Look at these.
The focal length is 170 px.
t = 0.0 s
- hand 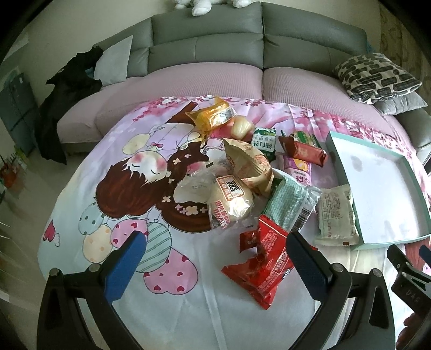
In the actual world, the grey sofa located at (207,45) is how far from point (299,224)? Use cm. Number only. 106.1
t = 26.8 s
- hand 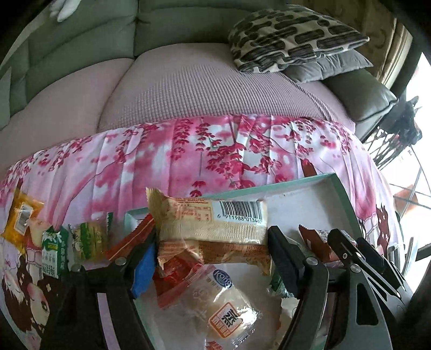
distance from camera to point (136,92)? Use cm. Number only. 30.6
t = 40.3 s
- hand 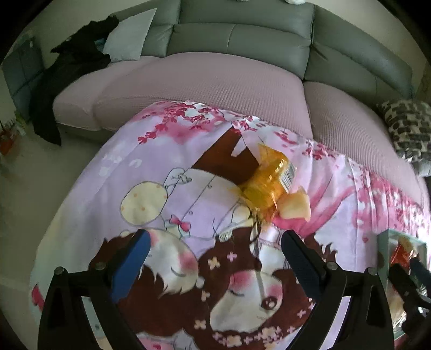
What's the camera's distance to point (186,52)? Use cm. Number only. 65.1
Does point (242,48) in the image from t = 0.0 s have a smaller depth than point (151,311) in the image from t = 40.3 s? No.
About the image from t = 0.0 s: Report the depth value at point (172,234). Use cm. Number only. 20.2
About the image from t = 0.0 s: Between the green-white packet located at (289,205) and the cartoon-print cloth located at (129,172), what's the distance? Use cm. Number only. 26.1
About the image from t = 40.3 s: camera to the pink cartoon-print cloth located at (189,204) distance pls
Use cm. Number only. 20.0
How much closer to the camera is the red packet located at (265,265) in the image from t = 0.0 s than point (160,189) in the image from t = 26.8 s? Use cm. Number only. 6.5
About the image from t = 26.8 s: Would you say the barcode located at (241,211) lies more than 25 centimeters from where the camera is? No.
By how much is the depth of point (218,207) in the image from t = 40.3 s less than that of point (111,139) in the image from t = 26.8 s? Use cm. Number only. 3.4
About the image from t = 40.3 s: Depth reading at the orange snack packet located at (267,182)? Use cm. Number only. 17.3
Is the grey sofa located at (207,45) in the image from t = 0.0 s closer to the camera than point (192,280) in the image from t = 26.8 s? No.
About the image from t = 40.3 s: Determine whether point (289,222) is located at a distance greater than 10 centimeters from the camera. Yes.
